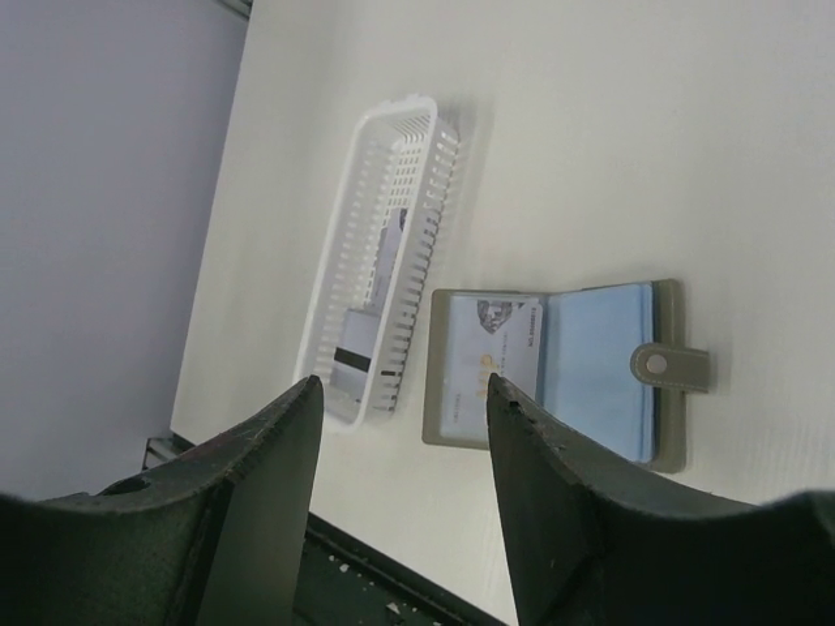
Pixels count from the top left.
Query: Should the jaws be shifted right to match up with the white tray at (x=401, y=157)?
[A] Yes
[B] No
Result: [B] No
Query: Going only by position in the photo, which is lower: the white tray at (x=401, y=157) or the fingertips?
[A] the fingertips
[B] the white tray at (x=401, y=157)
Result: [A] the fingertips
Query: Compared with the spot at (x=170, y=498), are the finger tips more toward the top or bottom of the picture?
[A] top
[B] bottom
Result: [A] top
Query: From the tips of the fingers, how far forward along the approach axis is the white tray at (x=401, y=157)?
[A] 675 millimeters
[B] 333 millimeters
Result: [B] 333 millimeters
